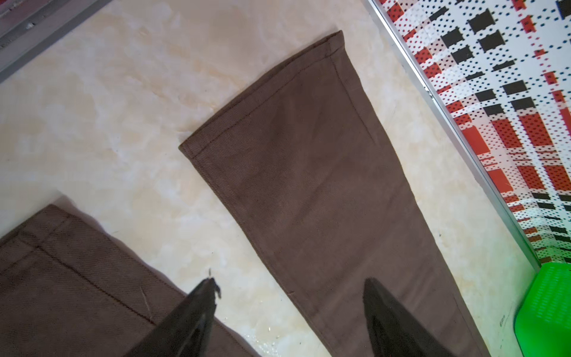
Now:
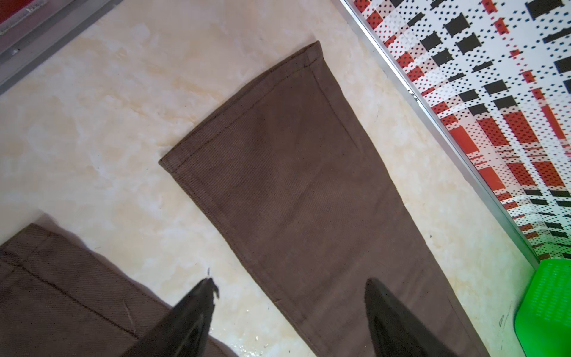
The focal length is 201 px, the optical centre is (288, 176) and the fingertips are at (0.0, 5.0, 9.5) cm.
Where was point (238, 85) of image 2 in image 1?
[259, 72]
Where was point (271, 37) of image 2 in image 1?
[294, 24]
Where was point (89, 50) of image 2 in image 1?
[110, 27]
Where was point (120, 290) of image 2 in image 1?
[137, 276]
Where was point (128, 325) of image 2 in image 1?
[145, 311]
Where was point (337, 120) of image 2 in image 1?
[355, 113]
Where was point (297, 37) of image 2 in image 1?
[319, 26]
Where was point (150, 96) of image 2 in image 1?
[171, 78]
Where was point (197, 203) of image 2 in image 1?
[216, 191]
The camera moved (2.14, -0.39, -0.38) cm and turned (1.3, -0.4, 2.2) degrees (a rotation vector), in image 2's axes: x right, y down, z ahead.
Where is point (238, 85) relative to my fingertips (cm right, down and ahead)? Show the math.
Match in image 1: (259, 72)
Lens distortion: small
Corrected for the turn = (259, 72) rotated by (-1.3, 0.4, -2.2) degrees = (257, 79)
Shift in x = 257 - 238 = 19 px
Pixels from centre = 257 - 288 = -31 px
Depth = (focal length * move right - pixels from centre * move ahead) / shift = (201 * 2.14 - (-31) * (-0.38)) / 19 = (430.14 - 11.78) / 19 = 418.36 / 19 = 22.0 cm
Right of the camera: about -5.5 cm
Down from the camera: about -9.3 cm
Offset = (right, down, depth) - fingertips = (-5.5, -9.3, 22.0) - (0.0, 5.0, 9.5) = (-5.5, -14.3, 12.5) cm
Between the fingers? no
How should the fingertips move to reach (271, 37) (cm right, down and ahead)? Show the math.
Match in image 1: (294, 24)
Lens distortion: small
Corrected for the turn = (294, 24) rotated by (-1.3, 0.4, -2.2) degrees = (290, 31)
Shift in x = 290 - 271 = 19 px
Pixels from centre = 290 - 288 = 2 px
Depth = (focal length * move right - pixels from centre * move ahead) / shift = (201 * 2.14 - 2 * (-0.38)) / 19 = (430.14 - (-0.76)) / 19 = 430.9 / 19 = 22.7 cm
Right of the camera: about -1.9 cm
Down from the camera: about -14.8 cm
Offset = (right, down, depth) - fingertips = (-1.9, -14.8, 22.7) - (0.0, 5.0, 9.5) = (-1.9, -19.8, 13.2) cm
Between the fingers? no
